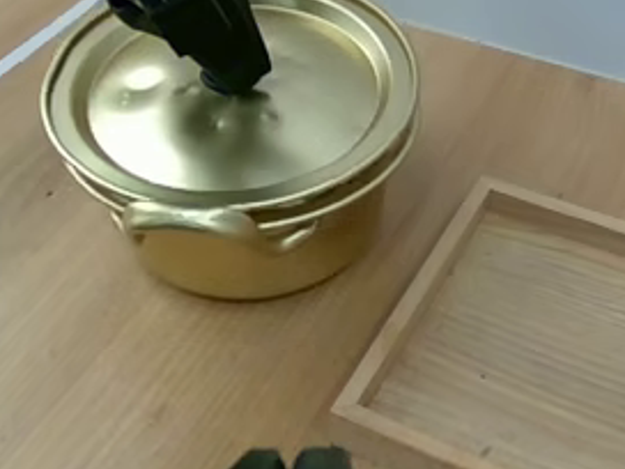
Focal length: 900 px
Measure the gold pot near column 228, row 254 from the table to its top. about 3.1 inches
